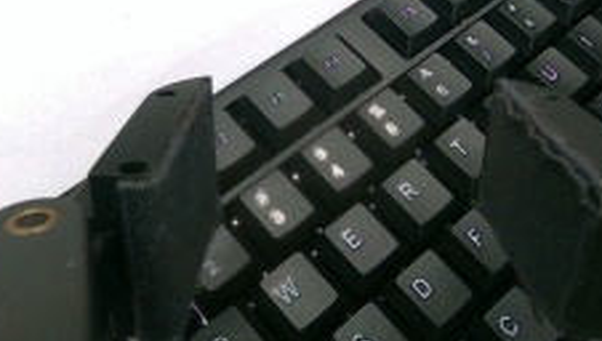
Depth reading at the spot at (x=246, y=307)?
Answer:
That's 5.0 inches.
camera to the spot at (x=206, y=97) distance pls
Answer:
Depth: 4.2 inches.
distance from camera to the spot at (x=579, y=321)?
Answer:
Around 3.2 inches.
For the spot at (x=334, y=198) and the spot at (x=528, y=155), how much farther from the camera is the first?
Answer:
1.8 inches more distance.
